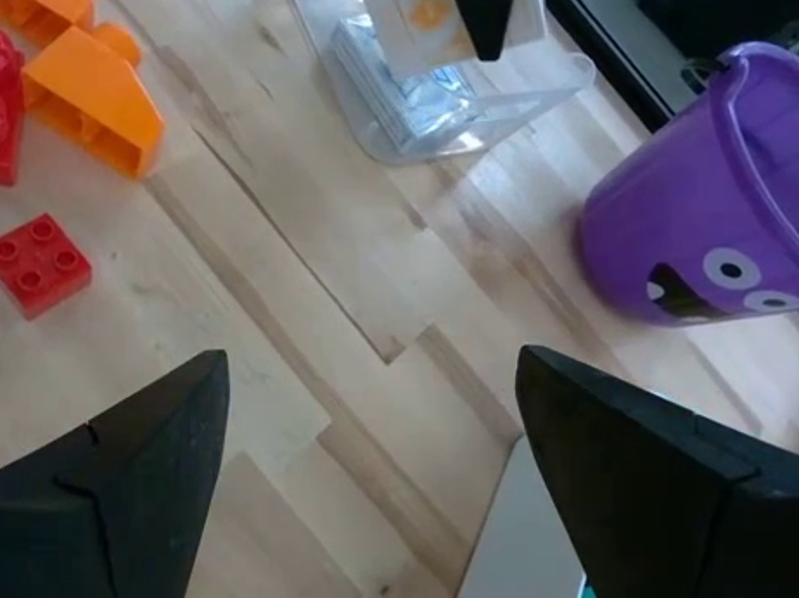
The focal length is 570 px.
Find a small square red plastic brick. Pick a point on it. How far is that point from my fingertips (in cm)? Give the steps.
Where the fingertips would meet: pixel (387, 379), depth ≈ 10.9 cm
Small square red plastic brick: pixel (37, 263), depth ≈ 23.2 cm
Ahead = object depth - fingertip depth = 23.2 - 10.9 = 12.3 cm
Right of the fingertips ≈ -13.3 cm
Down from the fingertips ≈ -2.7 cm
Total distance = sqrt(ahead^2 + right^2 + down^2) = sqrt(12.3^2 + (-13.3)^2 + (-2.7)^2) = 18.3 cm
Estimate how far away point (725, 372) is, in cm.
41.7
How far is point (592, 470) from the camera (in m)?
0.082
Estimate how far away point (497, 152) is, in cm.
40.2
